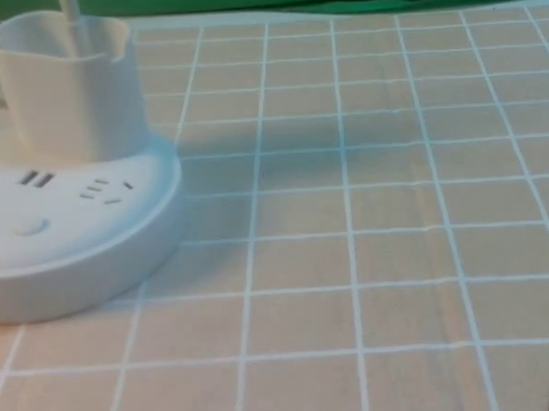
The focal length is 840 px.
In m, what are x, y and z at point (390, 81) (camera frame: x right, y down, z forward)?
(0.075, -0.080, 0.536)

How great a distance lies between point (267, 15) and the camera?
0.634 m

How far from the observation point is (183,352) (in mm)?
359

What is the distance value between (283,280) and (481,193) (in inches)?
4.63

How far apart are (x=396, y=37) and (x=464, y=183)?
185 mm

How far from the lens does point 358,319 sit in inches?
14.30

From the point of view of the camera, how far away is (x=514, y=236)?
1.311 ft

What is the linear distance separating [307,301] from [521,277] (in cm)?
9.8

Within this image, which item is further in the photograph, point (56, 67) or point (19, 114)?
point (19, 114)

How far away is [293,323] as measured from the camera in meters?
0.366

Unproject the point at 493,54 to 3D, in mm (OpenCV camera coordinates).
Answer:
(147, -102, 555)

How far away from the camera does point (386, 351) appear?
34.7cm

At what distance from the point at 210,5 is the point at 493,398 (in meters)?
0.415

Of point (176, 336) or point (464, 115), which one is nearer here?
point (176, 336)

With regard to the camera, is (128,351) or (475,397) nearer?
(475,397)

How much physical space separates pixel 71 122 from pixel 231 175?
0.301 feet

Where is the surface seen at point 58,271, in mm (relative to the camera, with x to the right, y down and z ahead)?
(-91, 28, 369)

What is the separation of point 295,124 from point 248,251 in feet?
0.393

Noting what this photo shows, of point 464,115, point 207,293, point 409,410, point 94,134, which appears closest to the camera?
point 409,410

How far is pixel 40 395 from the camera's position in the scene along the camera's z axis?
0.347 meters

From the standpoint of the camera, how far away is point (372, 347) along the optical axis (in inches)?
13.78

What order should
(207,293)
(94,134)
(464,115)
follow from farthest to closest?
(464,115)
(94,134)
(207,293)

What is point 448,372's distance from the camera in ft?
1.097
